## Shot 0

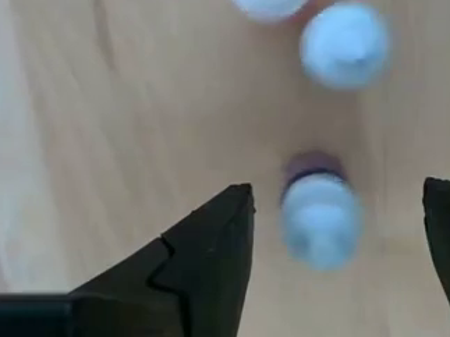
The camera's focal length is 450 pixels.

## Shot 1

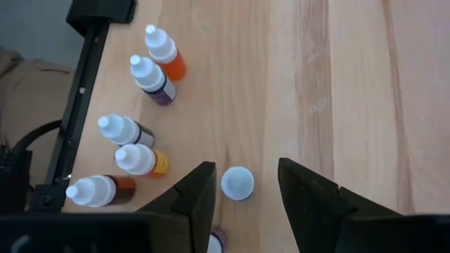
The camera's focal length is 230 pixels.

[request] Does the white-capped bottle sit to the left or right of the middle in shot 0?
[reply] right
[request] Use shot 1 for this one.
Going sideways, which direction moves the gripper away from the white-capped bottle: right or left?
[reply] right
